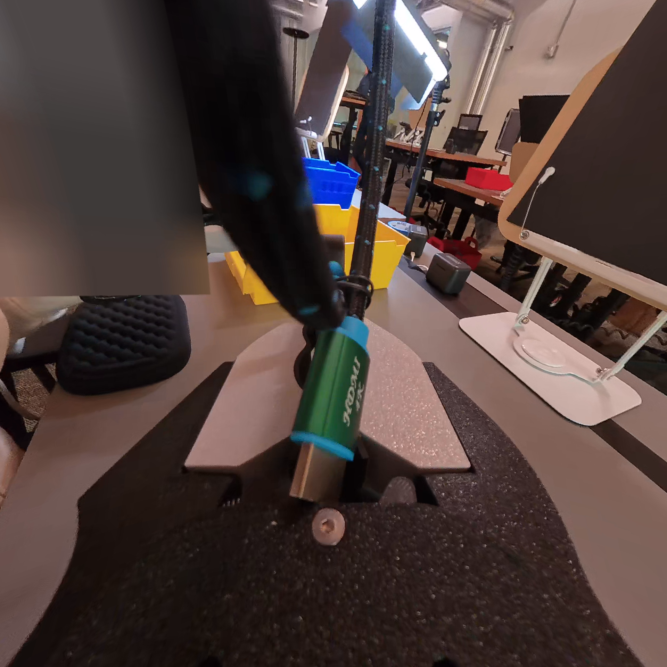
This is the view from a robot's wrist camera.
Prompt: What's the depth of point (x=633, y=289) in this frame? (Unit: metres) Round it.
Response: 0.30 metres.

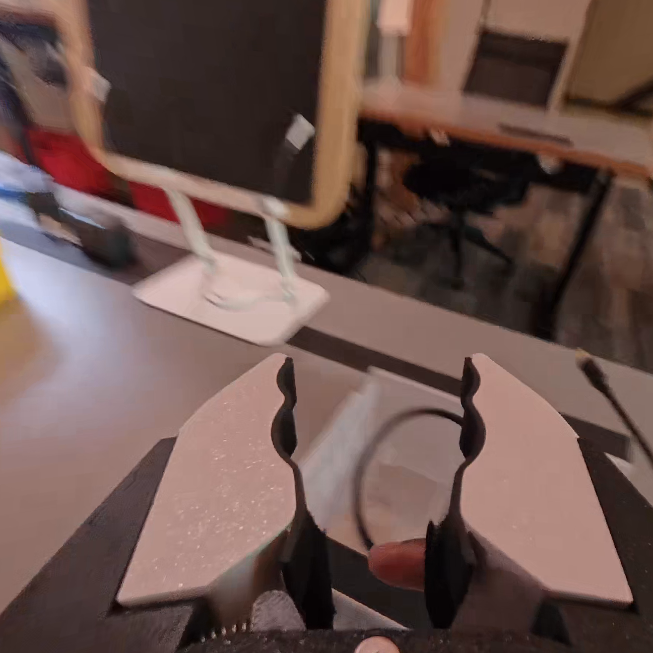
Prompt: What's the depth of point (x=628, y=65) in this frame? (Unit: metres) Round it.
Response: 4.93 metres.

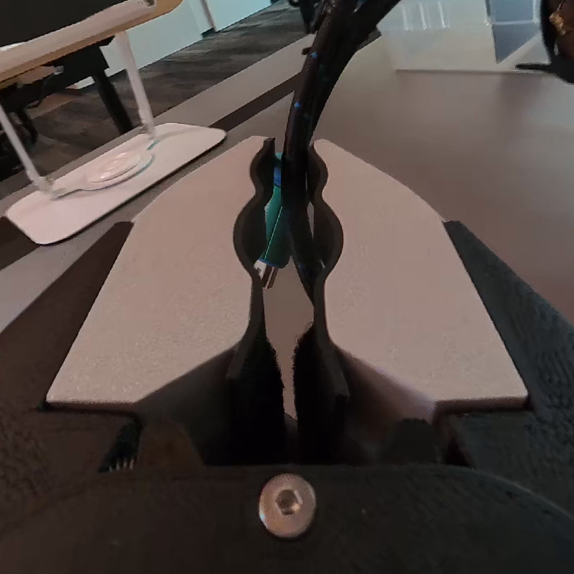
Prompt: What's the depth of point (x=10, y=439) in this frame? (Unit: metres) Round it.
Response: 0.07 metres.

